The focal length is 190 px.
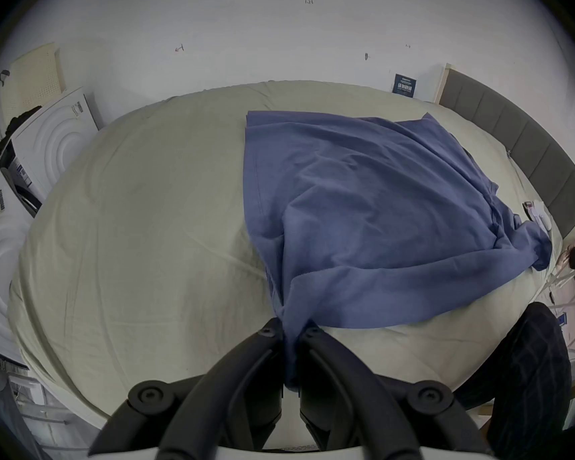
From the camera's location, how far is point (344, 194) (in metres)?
0.214

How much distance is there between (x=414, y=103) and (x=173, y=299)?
111.5 cm

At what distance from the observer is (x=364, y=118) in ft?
1.204

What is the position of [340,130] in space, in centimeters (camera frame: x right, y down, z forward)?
(10.0, -19.0, 32.0)

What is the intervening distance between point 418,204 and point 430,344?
0.570ft

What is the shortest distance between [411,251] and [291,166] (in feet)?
0.609

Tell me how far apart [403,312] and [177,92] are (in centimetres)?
123.2

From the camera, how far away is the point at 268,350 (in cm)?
7.3

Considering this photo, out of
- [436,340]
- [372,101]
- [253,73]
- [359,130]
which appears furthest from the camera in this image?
[253,73]

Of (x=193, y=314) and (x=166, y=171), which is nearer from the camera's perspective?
(x=193, y=314)

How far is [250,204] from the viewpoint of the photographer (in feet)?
0.732

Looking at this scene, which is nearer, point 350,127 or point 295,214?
point 295,214

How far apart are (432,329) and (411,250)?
0.089 m

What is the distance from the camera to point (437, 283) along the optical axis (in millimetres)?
151

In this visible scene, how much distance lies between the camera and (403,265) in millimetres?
168

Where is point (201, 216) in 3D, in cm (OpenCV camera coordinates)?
(-10.6, -1.8, 21.9)

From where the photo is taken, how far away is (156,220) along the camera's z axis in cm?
21.5

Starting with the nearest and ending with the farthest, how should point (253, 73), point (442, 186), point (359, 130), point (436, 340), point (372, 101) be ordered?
point (436, 340)
point (442, 186)
point (359, 130)
point (372, 101)
point (253, 73)

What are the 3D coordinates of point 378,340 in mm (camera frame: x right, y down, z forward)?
(81, 98, 138)

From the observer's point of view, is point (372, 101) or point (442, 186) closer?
point (442, 186)

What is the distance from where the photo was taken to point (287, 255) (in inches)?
6.52

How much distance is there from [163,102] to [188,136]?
63.0cm

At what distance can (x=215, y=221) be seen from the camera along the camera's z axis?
21.5 centimetres
